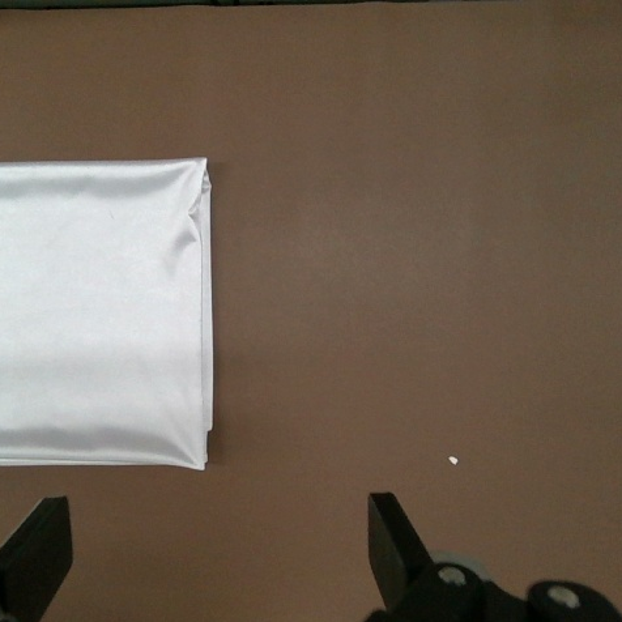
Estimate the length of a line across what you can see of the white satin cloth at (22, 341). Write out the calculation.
Physical span: about 34.5 cm
Endpoints: (22, 163), (22, 463)
Apparent span = 463 - 163 = 300 px
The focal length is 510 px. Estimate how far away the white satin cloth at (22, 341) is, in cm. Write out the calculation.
Distance = focal length * physical span / apparent span = 510 * 34.5 / 300 = 58.6 cm
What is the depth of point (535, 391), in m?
0.57
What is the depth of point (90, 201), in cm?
57.4
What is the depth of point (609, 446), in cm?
56.8
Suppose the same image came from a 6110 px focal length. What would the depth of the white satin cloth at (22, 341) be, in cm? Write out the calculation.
Distance = focal length * physical span / apparent span = 6110 * 34.5 / 300 = 702.6 cm
